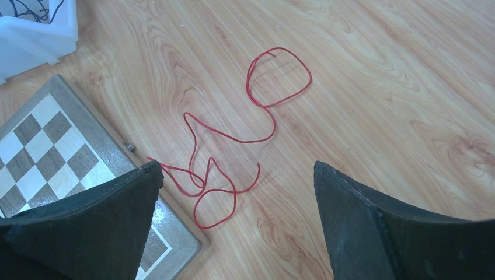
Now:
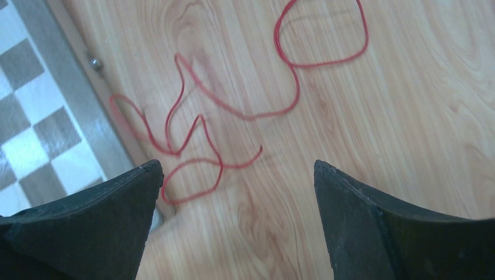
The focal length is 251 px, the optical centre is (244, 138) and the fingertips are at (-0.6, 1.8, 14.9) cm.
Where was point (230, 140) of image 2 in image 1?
[237, 172]
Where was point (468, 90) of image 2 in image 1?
[393, 84]
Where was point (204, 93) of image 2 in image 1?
[209, 144]
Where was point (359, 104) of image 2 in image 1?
[321, 117]
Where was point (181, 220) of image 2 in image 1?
[215, 246]
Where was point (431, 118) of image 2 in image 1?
[376, 110]
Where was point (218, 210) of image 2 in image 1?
[242, 229]
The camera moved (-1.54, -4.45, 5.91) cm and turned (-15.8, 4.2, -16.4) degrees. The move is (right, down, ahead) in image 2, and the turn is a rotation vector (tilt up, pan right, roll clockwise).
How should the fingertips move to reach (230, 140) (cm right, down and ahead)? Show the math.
Match in image 1: (237, 172)
Lens distortion: small
Without the rotation = (237, 172) rotated by (15.8, -4.2, 16.4) degrees = (219, 97)
Shift in y = 97 - 140 = -43 px
Pixels from centre = 97 - 138 = -41 px
Depth = (focal length * move down - pixels from centre * move ahead) / shift = (251 * (-4.45) - (-41) * 5.91) / (-43) = (-1116.95 - (-242.31)) / (-43) = -874.64 / (-43) = 20.3 cm
Right of the camera = (x - centre x) * depth / focal length = (230 - 244) * 20.3 / 251 = -1.1 cm
Down from the camera = (y - centre y) * depth / focal length = (140 - 138) * 20.3 / 251 = 0.2 cm
Offset = (right, down, depth) - fingertips = (-1.1, 0.2, 20.3) - (-0.6, 1.8, 14.9) = (-0.5, -1.6, 5.4) cm
Between the fingers? no
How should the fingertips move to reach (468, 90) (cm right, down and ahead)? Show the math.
Match in image 1: (393, 84)
Lens distortion: small
Without the rotation = (393, 84) rotated by (15.8, -4.2, 16.4) degrees = (399, 56)
Shift in x = 399 - 468 = -69 px
Pixels from centre = 399 - 244 = 155 px
Depth = (focal length * move right - pixels from centre * move ahead) / shift = (251 * (-1.54) - 155 * 5.91) / (-69) = (-386.54 - 916.05) / (-69) = -1302.59 / (-69) = 18.9 cm
Right of the camera = (x - centre x) * depth / focal length = (468 - 244) * 18.9 / 251 = 16.9 cm
Down from the camera = (y - centre y) * depth / focal length = (90 - 138) * 18.9 / 251 = -3.6 cm
Offset = (right, down, depth) - fingertips = (16.9, -3.6, 18.9) - (-0.6, 1.8, 14.9) = (17.5, -5.4, 4.0) cm
Between the fingers? no
